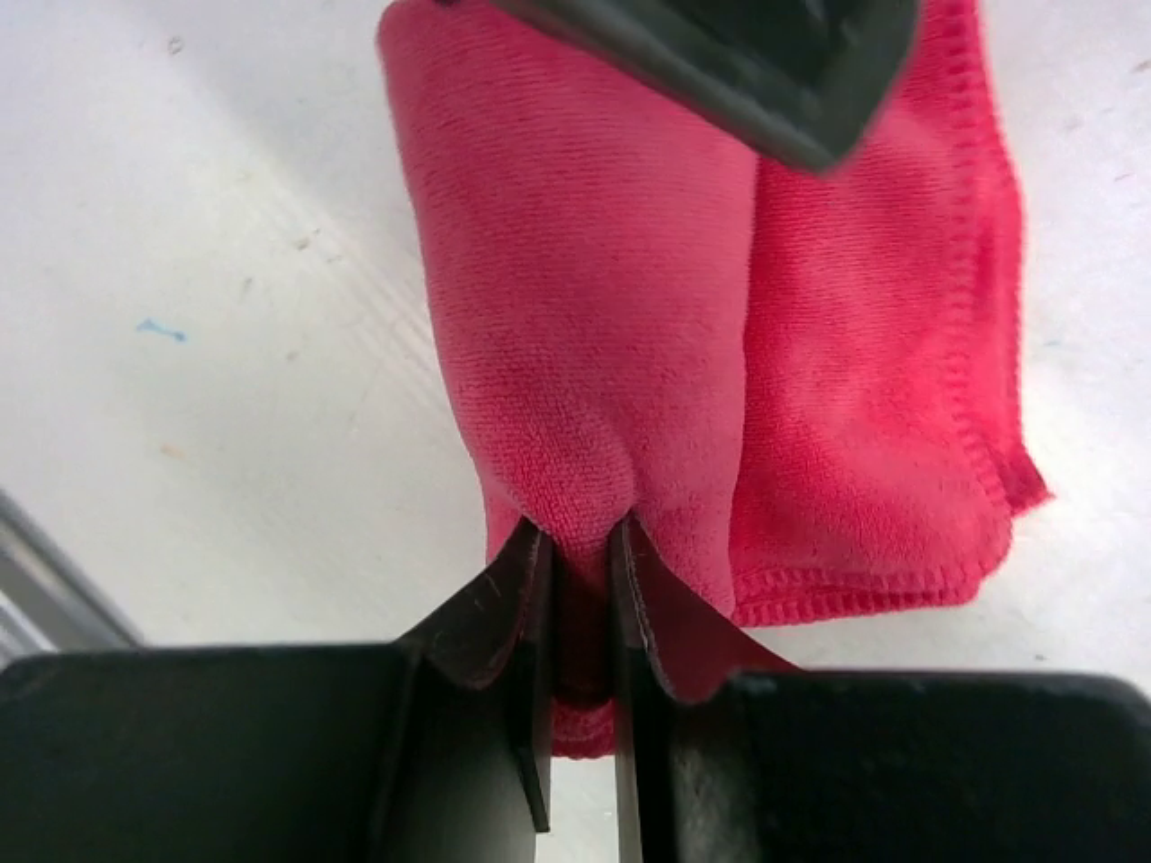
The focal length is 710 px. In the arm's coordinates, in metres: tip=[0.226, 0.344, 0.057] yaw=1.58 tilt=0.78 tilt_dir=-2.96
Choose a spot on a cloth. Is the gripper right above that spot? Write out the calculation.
Cloth: pixel (702, 337)
Going straight down, the gripper lands at: (615, 489)
Error right in the image: about 0.024 m
Error up in the image: about 0.039 m
Image right, in the arm's axes = (cos(yaw), sin(yaw)) = (cos(1.58), sin(1.58)) = (-0.009, 1.000)
Image up, in the arm's axes = (-sin(yaw), cos(yaw)) = (-1.000, -0.009)
Move = error right * image right + error up * image up = 0.024 * (-0.009, 1.000) + 0.039 * (-1.000, -0.009) = (-0.039, 0.024) m
Target = tip + move = (0.226, 0.344) + (-0.039, 0.024) = (0.187, 0.368) m
Length of the move = sqrt((-0.039)^2 + 0.024^2) = 0.046 m
Lined up (within 0.02 m)? 0.046 >= 0.02, so no
